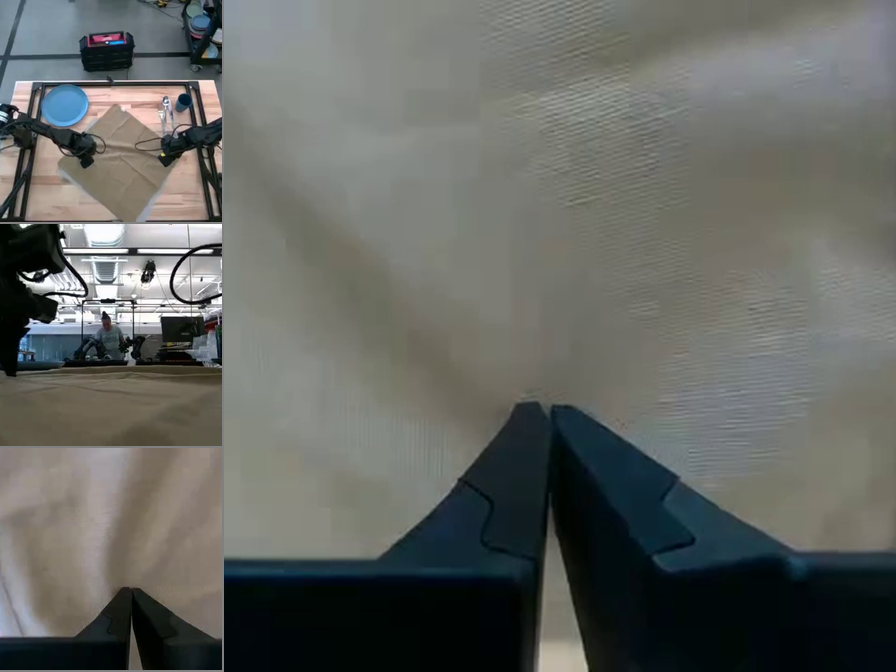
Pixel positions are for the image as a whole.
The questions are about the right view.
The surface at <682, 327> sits 0.11 m from the camera.
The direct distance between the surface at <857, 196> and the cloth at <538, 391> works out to 0.06 m.
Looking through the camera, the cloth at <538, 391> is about 0.11 m away.
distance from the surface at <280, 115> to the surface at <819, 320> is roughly 0.10 m
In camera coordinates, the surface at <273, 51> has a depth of 0.10 m.
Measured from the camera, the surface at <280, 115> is 0.10 m away.
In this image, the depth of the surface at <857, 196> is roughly 0.10 m.
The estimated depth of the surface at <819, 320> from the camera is 0.10 m.
